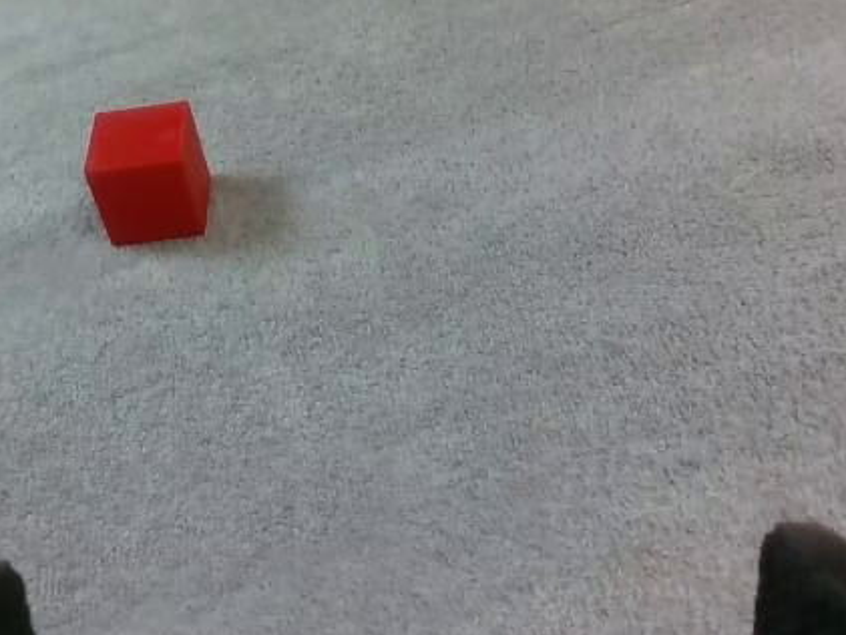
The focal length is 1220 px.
I'm about to grab the red cube. How wide is it? [centimeters] Format: JSON
=> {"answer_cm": 5.0}
